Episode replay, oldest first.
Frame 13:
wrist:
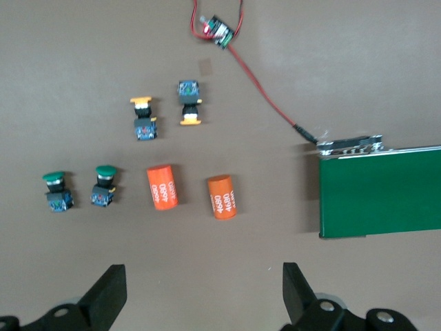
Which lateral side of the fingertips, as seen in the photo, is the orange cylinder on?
Left
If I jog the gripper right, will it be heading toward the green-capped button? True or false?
False
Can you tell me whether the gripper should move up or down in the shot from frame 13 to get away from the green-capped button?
Down
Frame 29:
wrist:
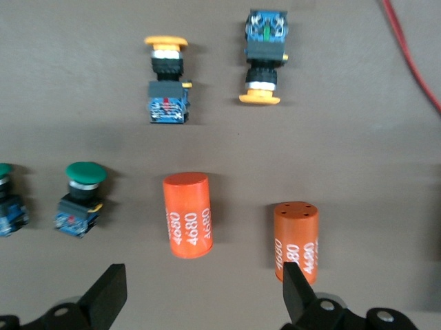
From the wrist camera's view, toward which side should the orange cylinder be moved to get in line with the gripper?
Right
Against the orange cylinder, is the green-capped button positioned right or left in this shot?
Left
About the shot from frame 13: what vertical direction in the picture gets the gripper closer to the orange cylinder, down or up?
Up
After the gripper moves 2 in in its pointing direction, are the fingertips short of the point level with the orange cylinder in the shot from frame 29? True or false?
True
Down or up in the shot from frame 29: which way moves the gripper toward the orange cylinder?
Up
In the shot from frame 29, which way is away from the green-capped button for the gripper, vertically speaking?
Down
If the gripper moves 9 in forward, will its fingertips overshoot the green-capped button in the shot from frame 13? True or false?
False
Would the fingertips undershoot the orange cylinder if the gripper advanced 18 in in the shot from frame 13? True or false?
False
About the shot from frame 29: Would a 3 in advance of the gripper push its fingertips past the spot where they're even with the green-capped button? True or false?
False
